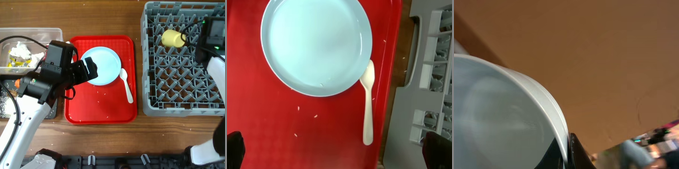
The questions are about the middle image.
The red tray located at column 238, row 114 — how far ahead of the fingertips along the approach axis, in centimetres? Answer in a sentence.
Projected onto the approach axis, the distance from the fingertips to the red tray located at column 238, row 114 comes to 14.1 cm.

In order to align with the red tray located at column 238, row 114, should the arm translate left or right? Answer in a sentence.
The red tray located at column 238, row 114 lies to the gripper's left.

